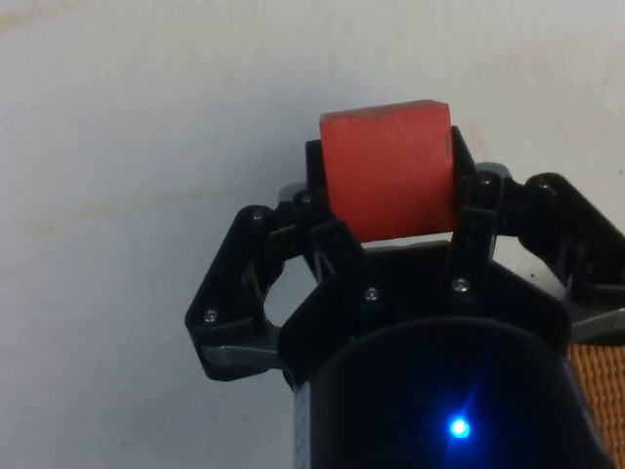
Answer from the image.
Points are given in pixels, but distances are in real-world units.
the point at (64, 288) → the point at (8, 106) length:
12.4 cm
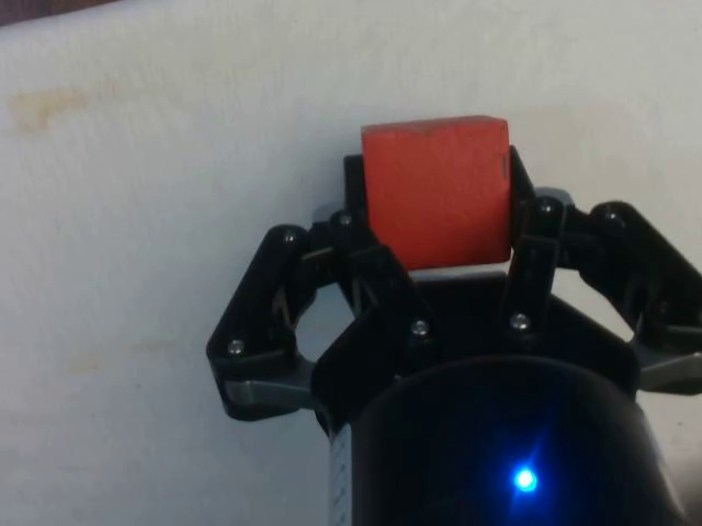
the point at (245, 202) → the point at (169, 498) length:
16.3 cm
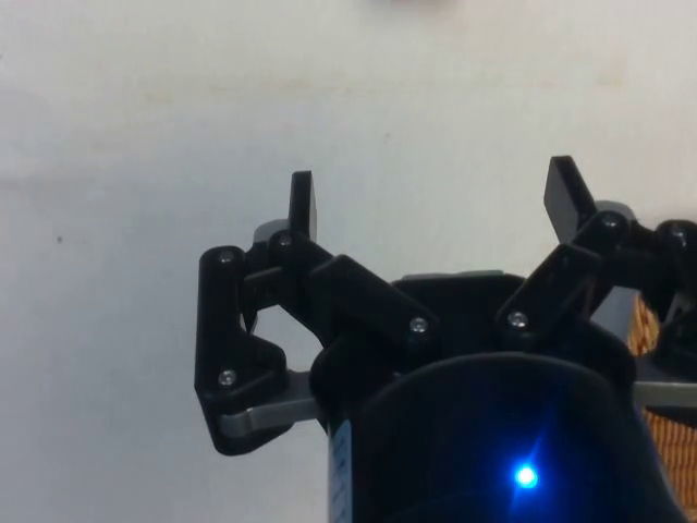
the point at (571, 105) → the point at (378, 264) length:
16.2 cm
